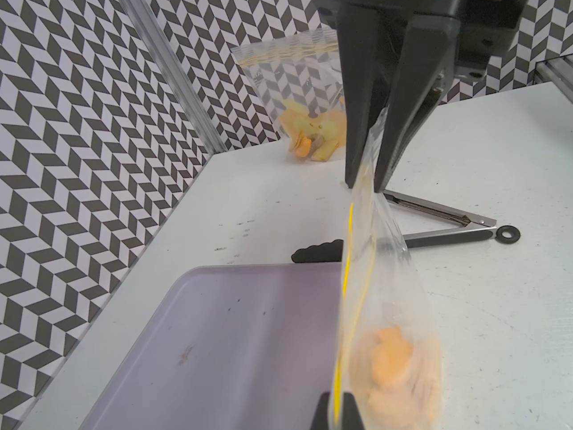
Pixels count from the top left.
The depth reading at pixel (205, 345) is 34.6 centimeters.
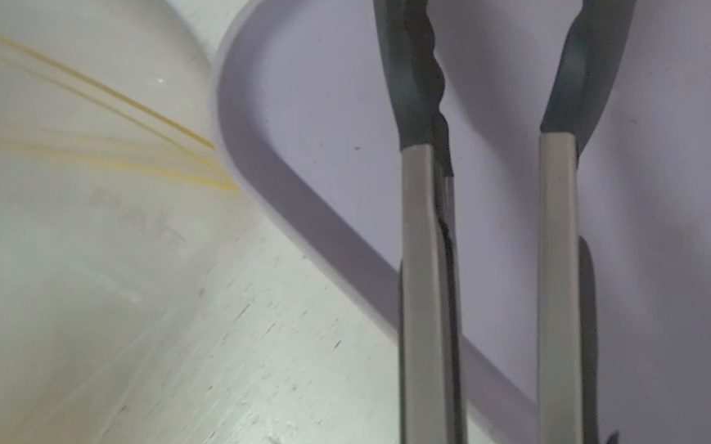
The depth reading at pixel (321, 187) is 16.0 centimeters.
